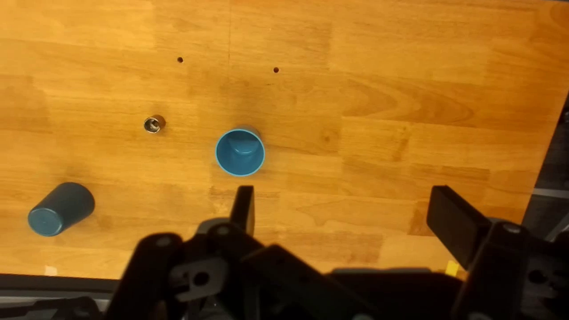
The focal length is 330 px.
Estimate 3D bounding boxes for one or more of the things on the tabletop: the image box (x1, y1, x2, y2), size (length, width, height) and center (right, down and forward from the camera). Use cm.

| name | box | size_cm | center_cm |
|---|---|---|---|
| metal socket | [144, 115, 166, 133] | [2.5, 2.3, 5.8] | [-21.2, -6.4, 54.8] |
| blue cup | [28, 182, 95, 236] | [6.5, 5.9, 9.1] | [-38.4, 8.2, 57.8] |

